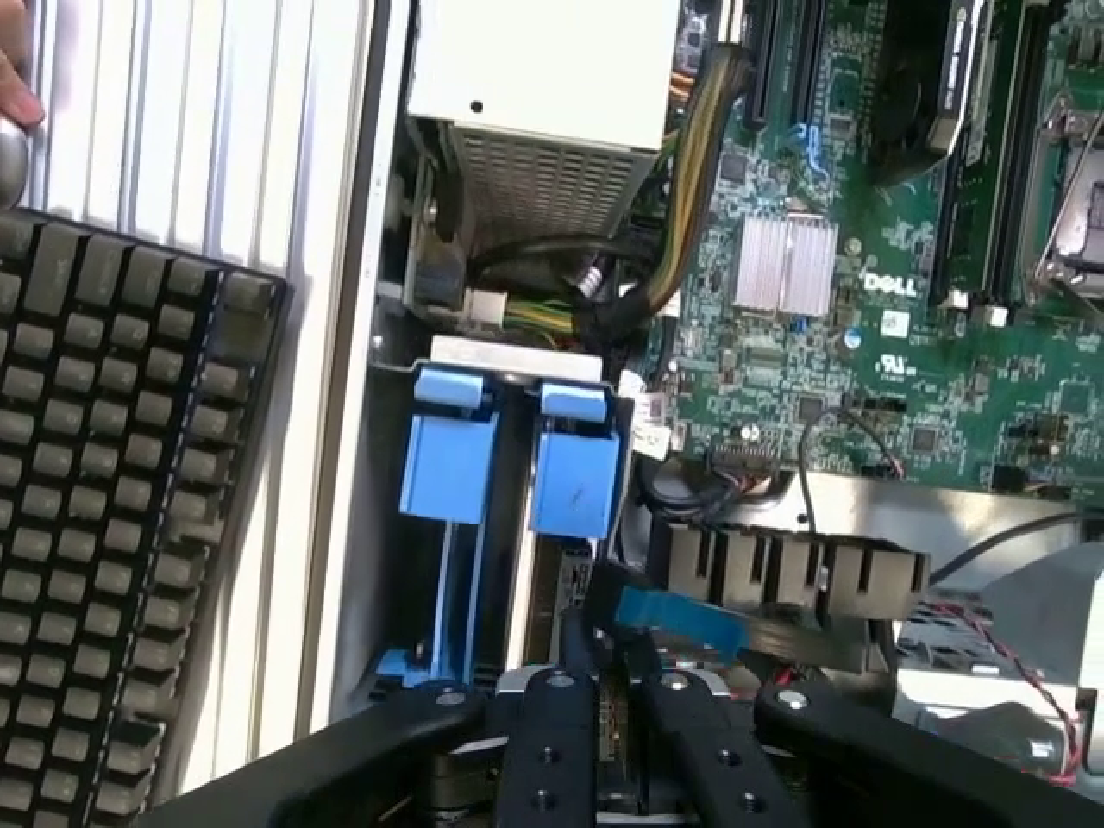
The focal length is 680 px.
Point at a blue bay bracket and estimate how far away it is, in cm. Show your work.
Location: (577, 457)
Opposite edges: (573, 536), (583, 387)
Apparent size = √((583 - 573)² + (536 - 387)²) = 149 px
True size ≈ 3.9 cm
Distance = focal length · true size / apparent size = 680 · 3.9 / 149 = 17.8 cm
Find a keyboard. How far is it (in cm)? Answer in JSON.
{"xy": [140, 345], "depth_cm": 29.1}
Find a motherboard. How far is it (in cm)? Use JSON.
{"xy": [937, 309], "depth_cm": 32.3}
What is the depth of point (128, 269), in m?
0.29
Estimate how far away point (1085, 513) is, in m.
0.33
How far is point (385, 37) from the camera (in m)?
0.16
